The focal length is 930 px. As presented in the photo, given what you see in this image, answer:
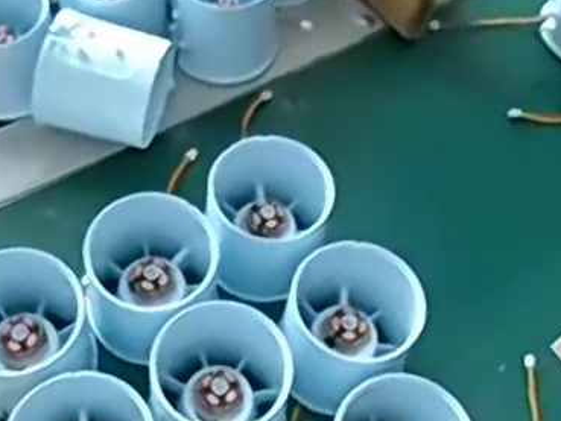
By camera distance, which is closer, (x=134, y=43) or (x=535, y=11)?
(x=134, y=43)

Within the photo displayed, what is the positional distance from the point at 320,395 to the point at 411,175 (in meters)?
0.15

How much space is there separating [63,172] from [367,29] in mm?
179

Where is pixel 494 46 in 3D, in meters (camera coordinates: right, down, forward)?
(0.117, -0.090, 0.509)

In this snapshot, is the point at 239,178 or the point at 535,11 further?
the point at 535,11

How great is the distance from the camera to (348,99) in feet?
1.58

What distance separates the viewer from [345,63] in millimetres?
489

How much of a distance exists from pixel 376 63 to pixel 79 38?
0.16m

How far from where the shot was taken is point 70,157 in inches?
18.01

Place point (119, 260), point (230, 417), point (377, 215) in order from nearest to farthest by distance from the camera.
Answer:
point (230, 417) < point (119, 260) < point (377, 215)

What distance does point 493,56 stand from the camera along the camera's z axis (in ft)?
1.65

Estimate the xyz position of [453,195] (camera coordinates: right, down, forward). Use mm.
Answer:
(89, -8, 480)

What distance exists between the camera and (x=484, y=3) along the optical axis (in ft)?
1.72

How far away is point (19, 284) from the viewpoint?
0.39 metres

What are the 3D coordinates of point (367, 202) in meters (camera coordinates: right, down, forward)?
(0.045, -0.004, 0.482)

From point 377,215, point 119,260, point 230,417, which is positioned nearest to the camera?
point 230,417

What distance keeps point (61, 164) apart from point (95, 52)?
0.237 ft

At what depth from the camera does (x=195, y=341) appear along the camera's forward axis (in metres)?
0.38

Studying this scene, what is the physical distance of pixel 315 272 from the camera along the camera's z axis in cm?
39.8

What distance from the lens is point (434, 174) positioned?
18.95 inches

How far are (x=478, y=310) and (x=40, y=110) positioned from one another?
9.29 inches

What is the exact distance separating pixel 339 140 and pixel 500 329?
12.5 cm

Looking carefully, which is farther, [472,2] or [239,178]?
[472,2]
